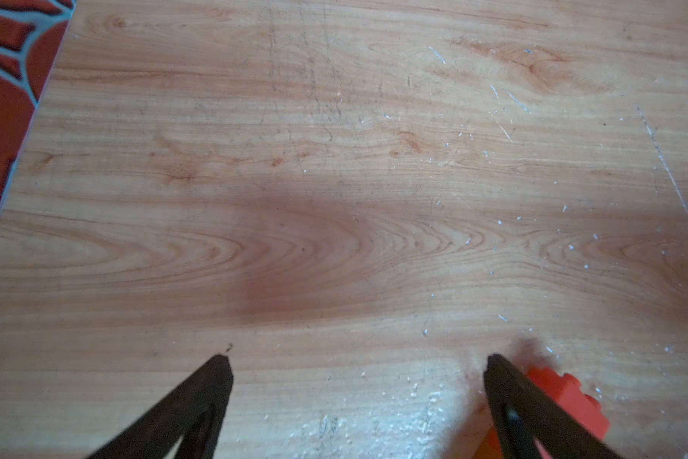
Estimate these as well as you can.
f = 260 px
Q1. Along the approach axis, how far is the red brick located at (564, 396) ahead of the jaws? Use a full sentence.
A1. Looking down the gripper's axis, the fingertips are behind the red brick located at (564, 396) by 30 mm.

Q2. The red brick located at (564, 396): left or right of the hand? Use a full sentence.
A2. To line up with the red brick located at (564, 396), the gripper must shift right.

